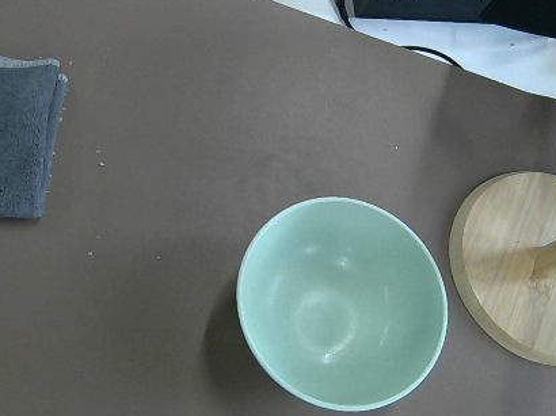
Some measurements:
Seen from the camera, point (200, 228) lies at a depth of 447 millimeters.
As far as I can tell, point (412, 217) is 483 millimeters from the camera.
From the viewpoint of this photo, point (463, 182) is 503 millimeters away.
From the viewpoint of this photo, point (92, 126) is 459 millimeters away.
From the viewpoint of this photo, point (419, 271) is 414 millimeters away.
Taking depth into account, point (463, 182) and point (10, 301) are 346 millimeters apart.
The scene depth at point (492, 378) is 450 millimeters.
